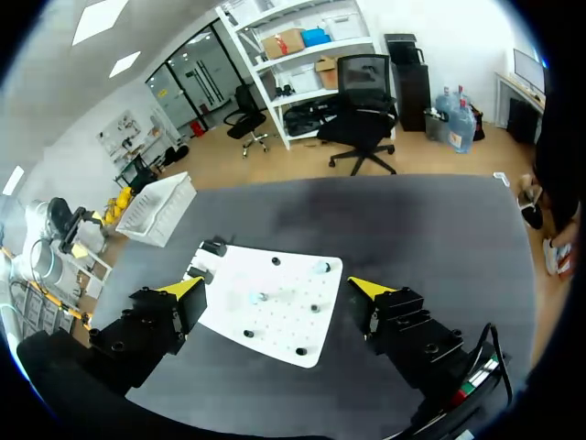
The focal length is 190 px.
Which is nearer to us in this shot, the point at (215, 186) or the point at (447, 247)?
A. the point at (215, 186)
B. the point at (447, 247)
=> B. the point at (447, 247)
which is nearer, the point at (287, 221) or the point at (413, 148)
A. the point at (413, 148)
B. the point at (287, 221)
=> B. the point at (287, 221)
please estimate depth for the point at (341, 174)
A. 0.34 m
B. 3.21 m
C. 1.51 m
D. 0.71 m
=> C. 1.51 m
Tell me the distance from the viewpoint to the point at (121, 239).
A. 3.58 m
B. 2.22 m
=> B. 2.22 m
Distance of the point at (341, 174) relative to the point at (413, 148)?
A. 0.36 m
B. 0.17 m
C. 0.08 m
D. 0.77 m
=> D. 0.77 m
